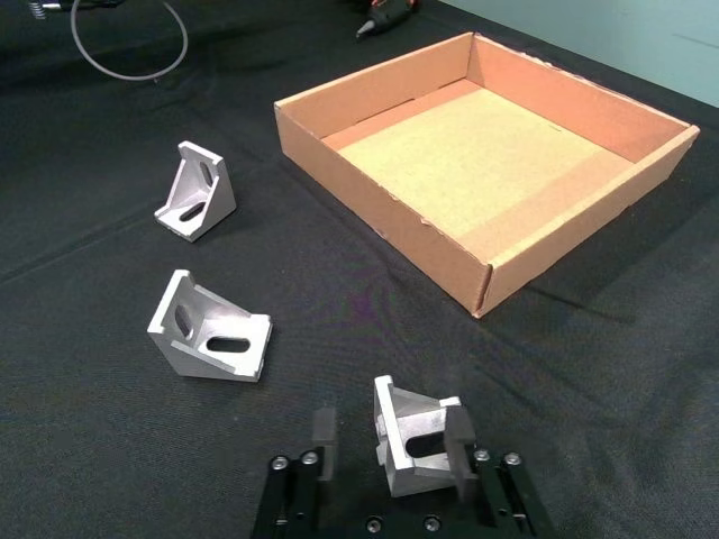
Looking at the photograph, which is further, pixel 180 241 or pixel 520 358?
pixel 180 241

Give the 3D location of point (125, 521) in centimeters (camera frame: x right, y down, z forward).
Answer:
(-9.2, 9.9, 17.3)

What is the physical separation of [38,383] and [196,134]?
0.721ft

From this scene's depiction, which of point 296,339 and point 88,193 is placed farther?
point 88,193

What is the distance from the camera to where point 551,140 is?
1.124ft

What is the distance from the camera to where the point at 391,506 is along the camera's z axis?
0.568 feet

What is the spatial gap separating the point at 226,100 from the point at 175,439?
0.991 ft

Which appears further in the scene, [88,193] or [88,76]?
[88,76]

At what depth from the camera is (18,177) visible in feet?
1.05

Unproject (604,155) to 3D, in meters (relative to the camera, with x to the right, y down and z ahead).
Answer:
(0.185, -0.086, 0.330)

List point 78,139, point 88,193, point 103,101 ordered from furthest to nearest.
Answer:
point 103,101
point 78,139
point 88,193

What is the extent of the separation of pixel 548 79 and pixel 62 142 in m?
0.39

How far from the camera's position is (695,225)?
0.923ft

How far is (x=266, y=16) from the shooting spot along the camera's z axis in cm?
52.1

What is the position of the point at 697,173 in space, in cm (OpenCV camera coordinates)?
(24.5, -7.0, 31.7)

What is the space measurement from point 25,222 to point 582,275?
35.0cm

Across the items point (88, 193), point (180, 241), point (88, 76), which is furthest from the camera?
point (88, 76)

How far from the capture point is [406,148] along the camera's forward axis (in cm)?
33.7

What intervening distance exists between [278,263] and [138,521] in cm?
14.2

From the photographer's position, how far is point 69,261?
10.42 inches

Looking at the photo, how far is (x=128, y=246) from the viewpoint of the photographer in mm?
272

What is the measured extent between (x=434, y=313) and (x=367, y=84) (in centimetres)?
20.3

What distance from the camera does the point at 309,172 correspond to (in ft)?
1.03
